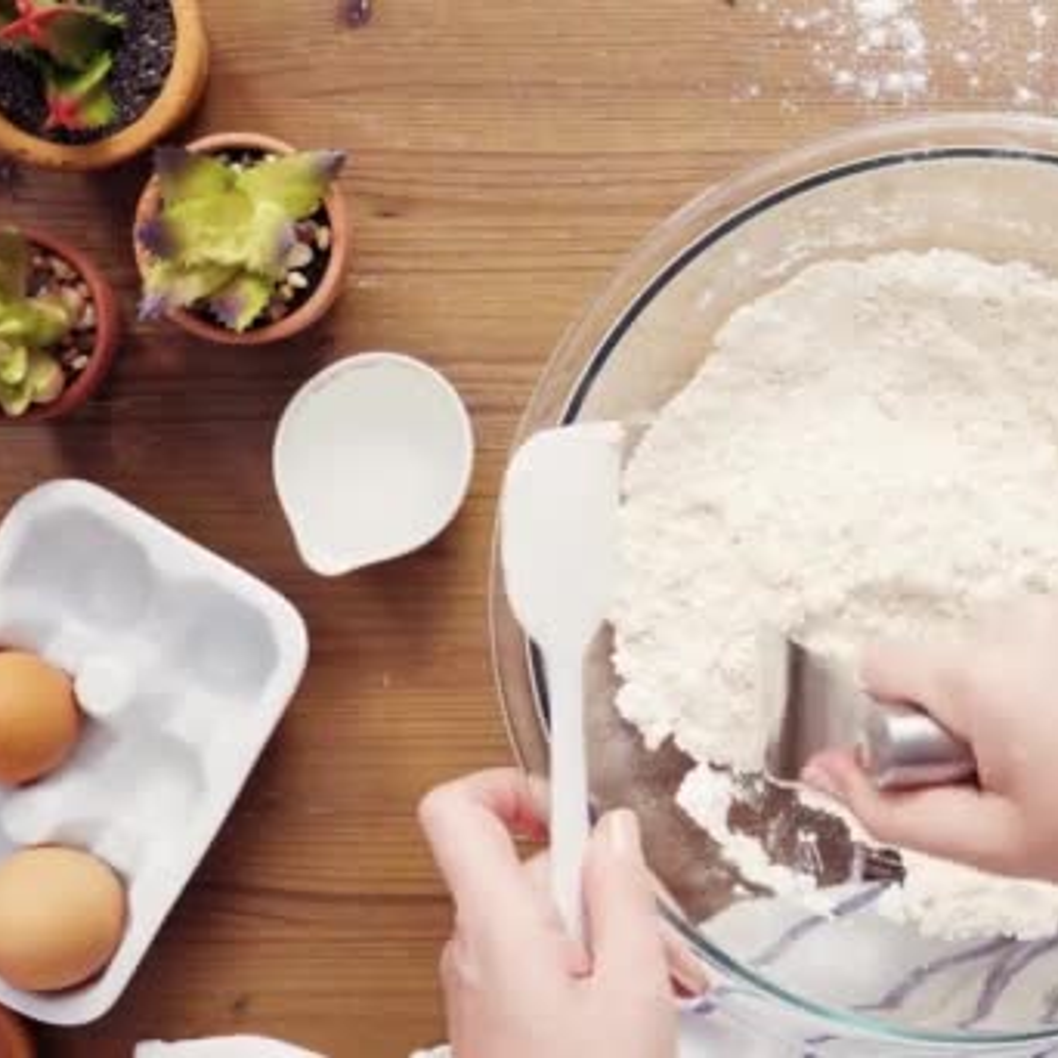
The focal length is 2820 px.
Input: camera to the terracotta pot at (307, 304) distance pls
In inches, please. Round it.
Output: About 38 inches.
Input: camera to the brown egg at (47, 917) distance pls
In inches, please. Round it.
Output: About 37 inches.
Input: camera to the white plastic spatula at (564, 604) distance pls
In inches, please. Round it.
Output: About 35 inches.
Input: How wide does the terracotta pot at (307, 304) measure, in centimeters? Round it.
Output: I'd estimate 7 centimeters.
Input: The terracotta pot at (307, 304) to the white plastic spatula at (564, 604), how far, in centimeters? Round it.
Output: Best guess: 16 centimeters.
